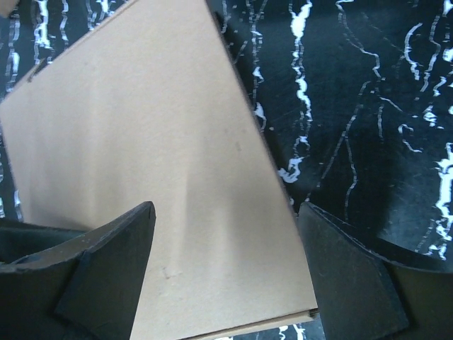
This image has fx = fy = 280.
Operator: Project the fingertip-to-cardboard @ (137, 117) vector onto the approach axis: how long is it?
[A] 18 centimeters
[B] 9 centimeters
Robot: [B] 9 centimeters
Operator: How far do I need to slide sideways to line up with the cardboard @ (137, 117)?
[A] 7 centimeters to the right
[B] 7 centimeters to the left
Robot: [B] 7 centimeters to the left
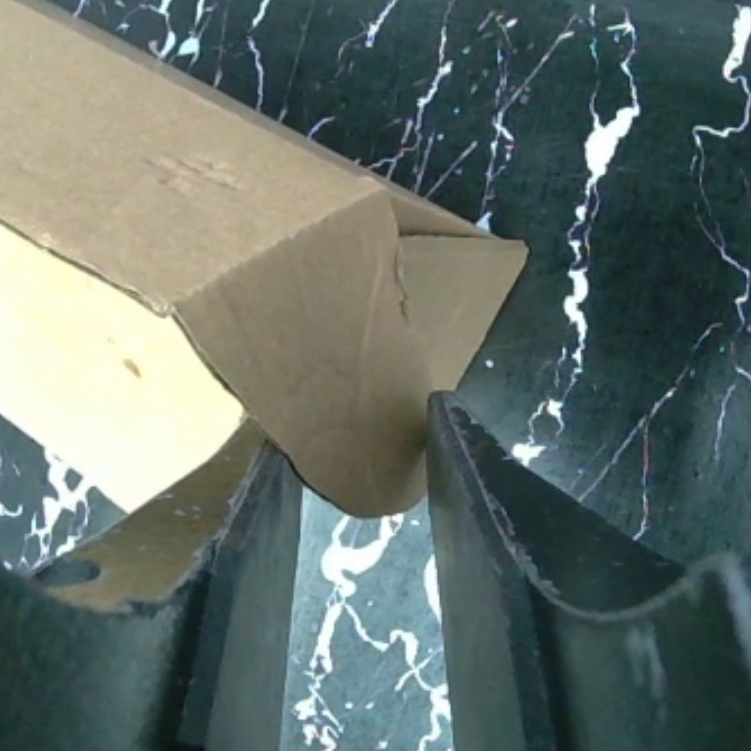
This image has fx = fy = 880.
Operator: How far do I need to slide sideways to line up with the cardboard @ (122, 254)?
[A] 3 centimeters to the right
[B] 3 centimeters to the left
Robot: [B] 3 centimeters to the left
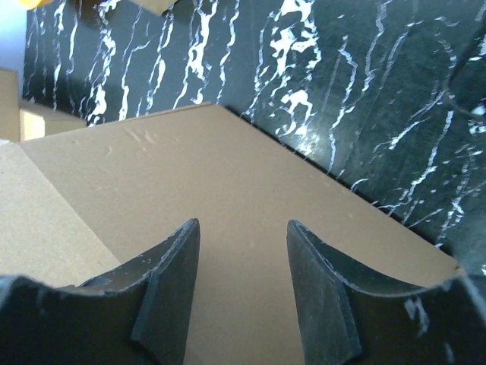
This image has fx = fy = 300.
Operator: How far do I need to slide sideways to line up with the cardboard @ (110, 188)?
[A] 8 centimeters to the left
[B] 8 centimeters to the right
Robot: [A] 8 centimeters to the left
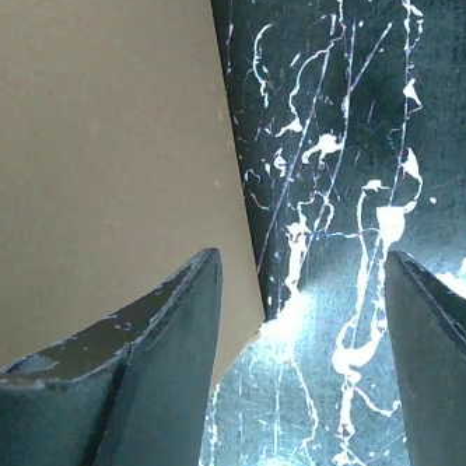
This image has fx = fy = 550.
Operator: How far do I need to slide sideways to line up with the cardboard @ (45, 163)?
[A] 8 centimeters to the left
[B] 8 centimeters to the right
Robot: [A] 8 centimeters to the left
